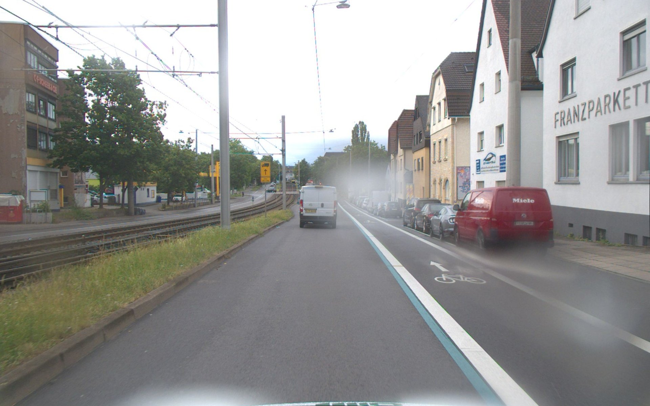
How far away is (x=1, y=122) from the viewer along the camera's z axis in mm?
47163

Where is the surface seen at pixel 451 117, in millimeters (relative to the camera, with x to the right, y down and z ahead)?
(9745, -6291, 44110)

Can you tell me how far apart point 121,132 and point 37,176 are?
8.38 meters

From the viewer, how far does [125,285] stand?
8428 millimetres

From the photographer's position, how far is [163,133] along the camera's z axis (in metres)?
55.6

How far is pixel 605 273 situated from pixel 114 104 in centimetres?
5320

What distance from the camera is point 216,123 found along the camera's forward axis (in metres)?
19.5

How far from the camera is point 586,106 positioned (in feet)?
65.9

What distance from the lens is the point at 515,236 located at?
49.5ft

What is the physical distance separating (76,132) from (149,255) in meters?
48.9

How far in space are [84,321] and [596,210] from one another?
59.7 feet

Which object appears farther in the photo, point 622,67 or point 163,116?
point 163,116

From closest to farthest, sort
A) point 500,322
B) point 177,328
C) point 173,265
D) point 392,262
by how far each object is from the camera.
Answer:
point 177,328 < point 500,322 < point 173,265 < point 392,262

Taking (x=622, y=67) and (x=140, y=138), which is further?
(x=140, y=138)

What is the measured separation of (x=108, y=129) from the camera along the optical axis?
5420 centimetres

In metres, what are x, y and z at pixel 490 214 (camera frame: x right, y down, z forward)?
(4.50, 0.40, 15.38)

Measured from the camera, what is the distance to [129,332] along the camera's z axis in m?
6.29

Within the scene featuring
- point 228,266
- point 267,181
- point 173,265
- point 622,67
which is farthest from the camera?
point 267,181

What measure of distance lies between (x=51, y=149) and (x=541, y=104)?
44.7m

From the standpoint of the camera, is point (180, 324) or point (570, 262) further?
point (570, 262)

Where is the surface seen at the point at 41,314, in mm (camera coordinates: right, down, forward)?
(-3050, 1153, 5776)

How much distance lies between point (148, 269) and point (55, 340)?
430 cm

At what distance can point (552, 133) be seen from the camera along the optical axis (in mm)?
23372
